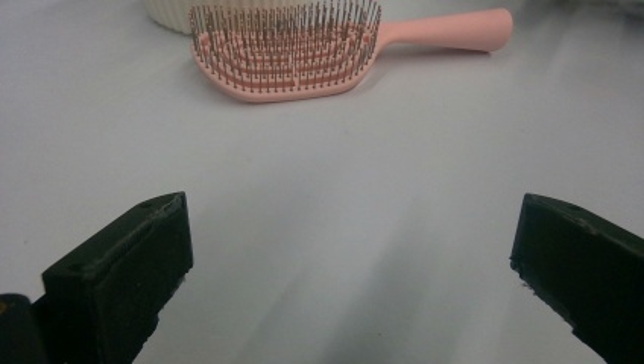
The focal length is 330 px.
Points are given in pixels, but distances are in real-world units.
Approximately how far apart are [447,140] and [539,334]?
111mm

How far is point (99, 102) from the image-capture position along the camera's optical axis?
7.77 inches

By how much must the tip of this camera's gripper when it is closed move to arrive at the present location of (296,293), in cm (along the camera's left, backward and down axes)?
(2.0, -2.6, 4.0)

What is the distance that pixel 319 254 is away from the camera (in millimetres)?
151

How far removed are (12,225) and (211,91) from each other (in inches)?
4.77

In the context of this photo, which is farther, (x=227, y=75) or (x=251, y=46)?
(x=251, y=46)

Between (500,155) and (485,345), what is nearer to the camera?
(485,345)

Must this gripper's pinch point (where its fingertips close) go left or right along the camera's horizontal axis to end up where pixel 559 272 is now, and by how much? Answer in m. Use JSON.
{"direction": "right", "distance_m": 0.044}

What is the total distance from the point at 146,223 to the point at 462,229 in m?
0.144

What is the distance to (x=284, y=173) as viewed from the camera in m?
0.177

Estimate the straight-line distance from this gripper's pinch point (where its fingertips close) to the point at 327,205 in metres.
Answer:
0.054

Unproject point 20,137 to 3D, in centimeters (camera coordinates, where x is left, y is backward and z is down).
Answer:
(16.4, -17.8, -2.5)

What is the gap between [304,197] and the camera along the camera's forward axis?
0.553 ft

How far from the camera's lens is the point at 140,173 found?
0.170 metres

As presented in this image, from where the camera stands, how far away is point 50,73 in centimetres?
21.0

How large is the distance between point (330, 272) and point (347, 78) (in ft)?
0.414

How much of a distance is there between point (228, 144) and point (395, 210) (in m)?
0.098

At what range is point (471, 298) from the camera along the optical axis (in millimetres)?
144

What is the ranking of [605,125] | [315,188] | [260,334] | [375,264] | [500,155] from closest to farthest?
[260,334] → [375,264] → [315,188] → [500,155] → [605,125]

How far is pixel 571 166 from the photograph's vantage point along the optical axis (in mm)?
196

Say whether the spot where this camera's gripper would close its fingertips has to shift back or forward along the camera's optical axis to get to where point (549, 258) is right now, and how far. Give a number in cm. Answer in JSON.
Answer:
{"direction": "back", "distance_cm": 3.7}

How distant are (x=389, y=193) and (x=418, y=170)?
0.025 m

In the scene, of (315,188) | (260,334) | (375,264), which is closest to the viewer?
(260,334)

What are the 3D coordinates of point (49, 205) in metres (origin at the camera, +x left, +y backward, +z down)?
(0.130, -0.156, 0.011)

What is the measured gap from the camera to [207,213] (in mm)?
159

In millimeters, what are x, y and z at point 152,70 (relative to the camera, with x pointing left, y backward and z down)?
(113, -218, -74)

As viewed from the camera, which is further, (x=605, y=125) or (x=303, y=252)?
(x=605, y=125)
